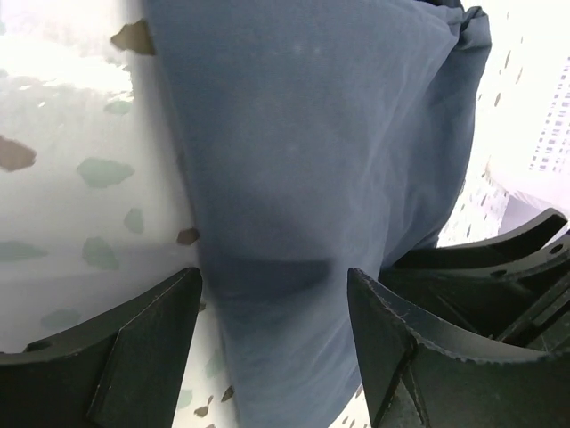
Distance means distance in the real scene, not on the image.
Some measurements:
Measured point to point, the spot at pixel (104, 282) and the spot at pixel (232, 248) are 4.9 cm apart.
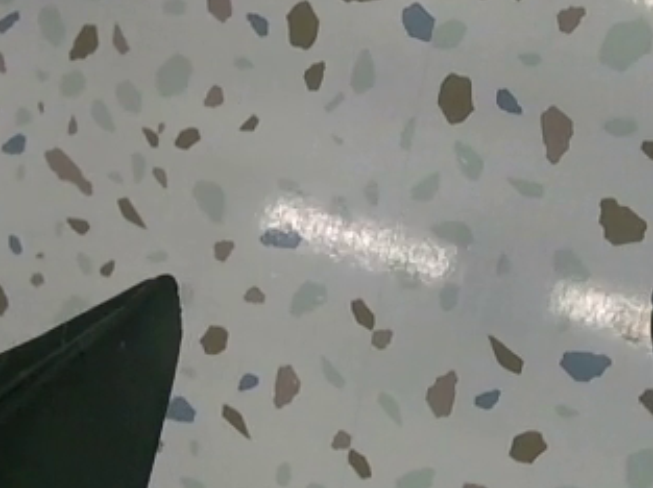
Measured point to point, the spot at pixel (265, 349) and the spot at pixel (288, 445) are 4.4 cm apart.
